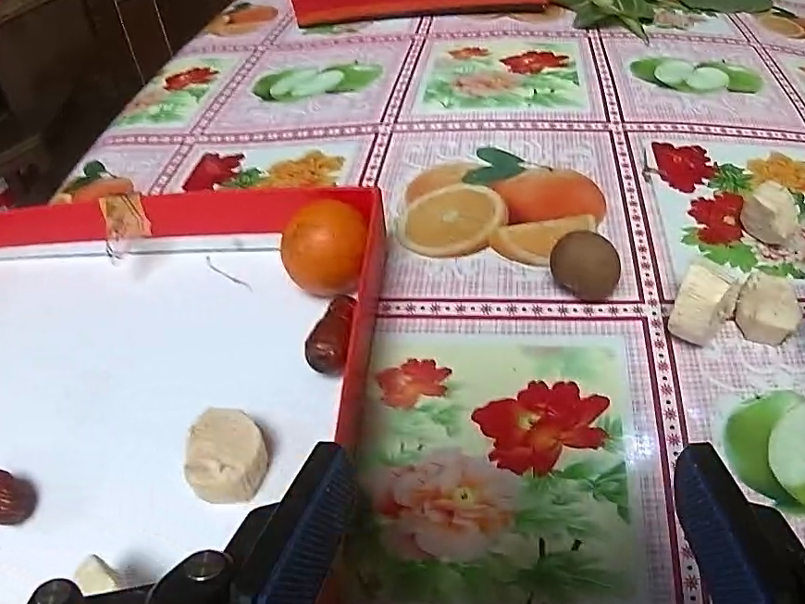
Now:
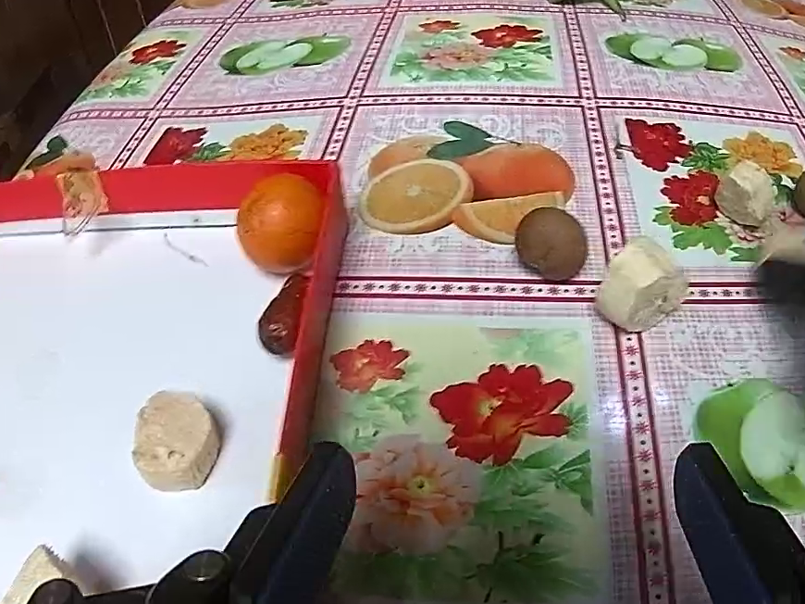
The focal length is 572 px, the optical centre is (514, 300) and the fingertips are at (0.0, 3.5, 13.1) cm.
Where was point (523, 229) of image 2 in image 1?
[557, 251]
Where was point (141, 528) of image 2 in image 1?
[191, 538]
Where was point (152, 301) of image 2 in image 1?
[197, 322]
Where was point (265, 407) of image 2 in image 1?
[314, 423]
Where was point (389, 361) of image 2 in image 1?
[432, 379]
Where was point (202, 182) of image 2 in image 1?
[243, 207]
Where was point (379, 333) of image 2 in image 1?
[422, 352]
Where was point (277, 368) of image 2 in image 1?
[324, 386]
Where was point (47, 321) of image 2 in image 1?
[91, 341]
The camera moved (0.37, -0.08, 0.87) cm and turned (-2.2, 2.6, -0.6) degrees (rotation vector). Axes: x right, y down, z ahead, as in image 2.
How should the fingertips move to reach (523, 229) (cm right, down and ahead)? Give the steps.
Match in image 1: (557, 251)
Lens distortion: small
Without the rotation = (557, 251) rotated by (2.2, -2.6, 0.6) degrees = (532, 229)
Disparity in x = 532 − 523 = 9 px, too small to triangulate
Depth ≈ 19.5 cm
Right of the camera = (x − centre x) × depth ÷ focal length = (523 − 514) × 19.5 ÷ 572 = 0.3 cm
Down from the camera = (y − centre y) × depth ÷ focal length = (229 − 300) × 19.5 ÷ 572 = -2.4 cm
From the fingertips = (right, down, depth) − fingertips = (0.3, -2.4, 19.5) − (0.0, 3.5, 13.1) = (0.3, -5.9, 6.4) cm
Between the fingers? no
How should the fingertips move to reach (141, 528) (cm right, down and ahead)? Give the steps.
Match in image 1: (191, 538)
Lens distortion: too large to triangulate
Depth ≈ 12.9 cm
Right of the camera ≈ -10.7 cm
Down from the camera ≈ 6.5 cm
From the fingertips = (right, down, depth) − fingertips = (-10.7, 6.5, 12.9) − (0.0, 3.5, 13.1) = (-10.7, 3.0, -0.2) cm
Between the fingers? no
